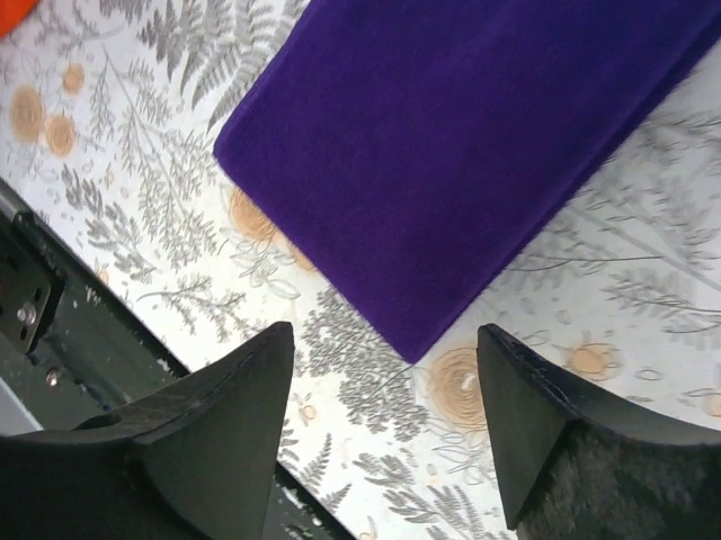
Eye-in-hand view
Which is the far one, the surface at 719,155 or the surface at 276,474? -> The surface at 276,474
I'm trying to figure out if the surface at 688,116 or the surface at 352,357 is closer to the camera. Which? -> The surface at 688,116
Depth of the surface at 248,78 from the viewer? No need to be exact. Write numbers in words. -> Two hundred sixty-nine millimetres
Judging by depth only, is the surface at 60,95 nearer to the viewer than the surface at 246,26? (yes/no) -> No
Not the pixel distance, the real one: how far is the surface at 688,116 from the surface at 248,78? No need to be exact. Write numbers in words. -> Two hundred eleven millimetres
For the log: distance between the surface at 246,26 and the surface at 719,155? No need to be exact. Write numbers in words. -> Two hundred thirty-four millimetres
